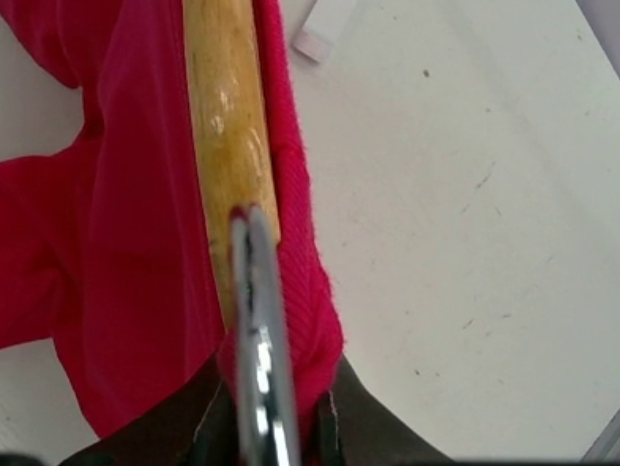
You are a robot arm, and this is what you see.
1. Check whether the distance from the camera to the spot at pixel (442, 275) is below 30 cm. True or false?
false
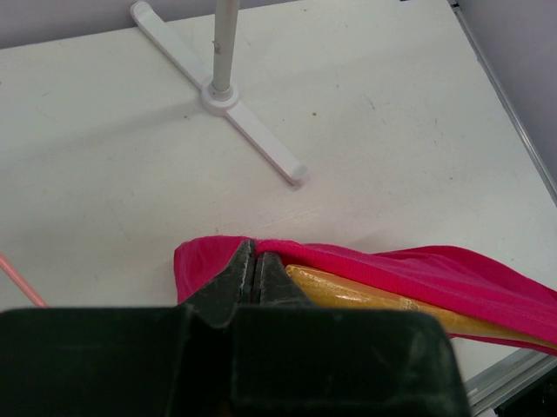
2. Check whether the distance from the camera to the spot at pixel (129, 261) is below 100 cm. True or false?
true
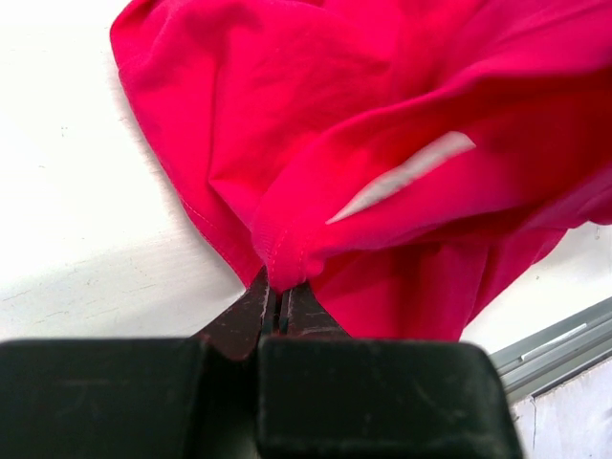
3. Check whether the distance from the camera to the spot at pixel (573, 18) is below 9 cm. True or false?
false
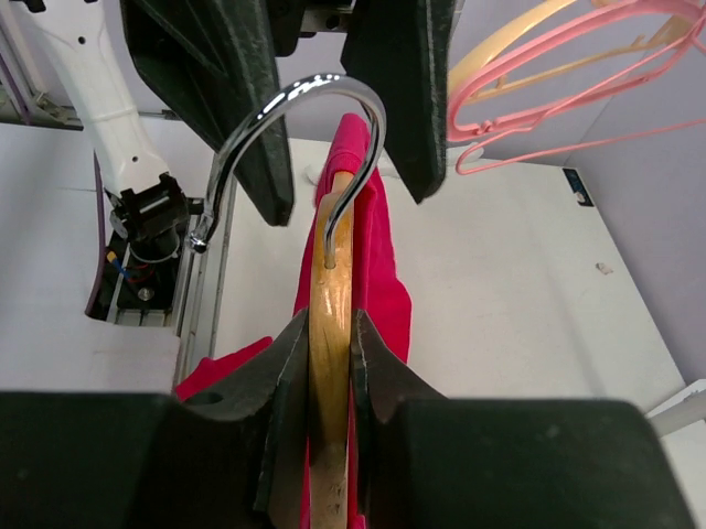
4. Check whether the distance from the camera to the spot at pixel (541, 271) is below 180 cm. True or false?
true
